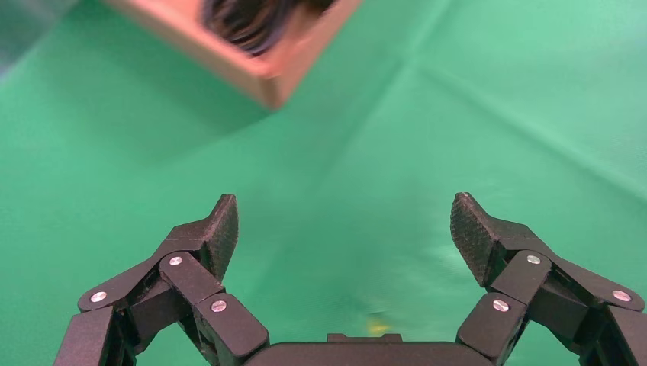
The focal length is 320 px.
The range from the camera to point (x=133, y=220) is 28cm.
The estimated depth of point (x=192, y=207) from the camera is 28cm.
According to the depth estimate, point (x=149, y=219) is 28cm from the camera.
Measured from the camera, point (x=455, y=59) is 28cm away.
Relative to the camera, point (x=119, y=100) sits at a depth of 29cm.
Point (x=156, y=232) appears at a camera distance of 28cm.
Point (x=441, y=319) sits 26cm from the camera.
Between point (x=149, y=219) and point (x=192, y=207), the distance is 4cm.
